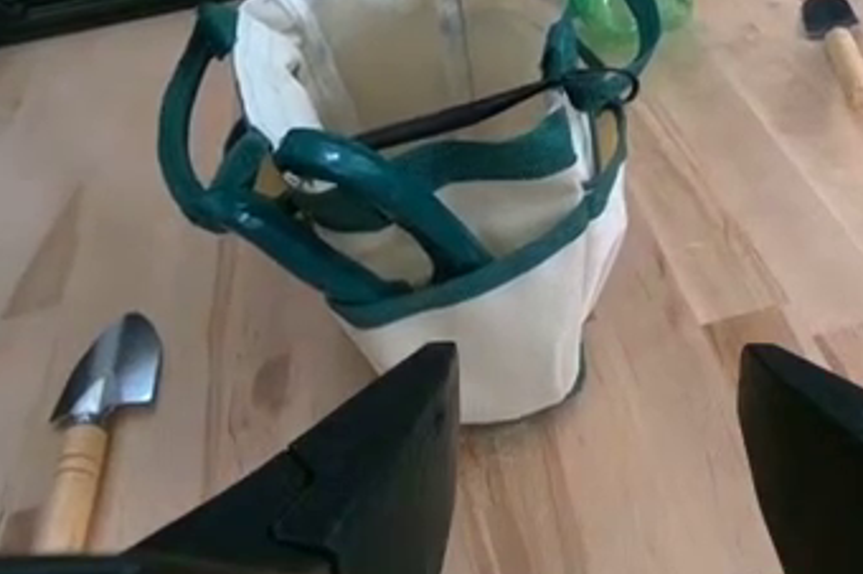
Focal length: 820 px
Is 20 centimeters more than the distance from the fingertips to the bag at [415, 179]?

yes

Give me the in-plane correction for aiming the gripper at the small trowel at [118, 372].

left 21.2 centimeters / down 14.5 centimeters

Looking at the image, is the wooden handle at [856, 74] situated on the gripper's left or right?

right

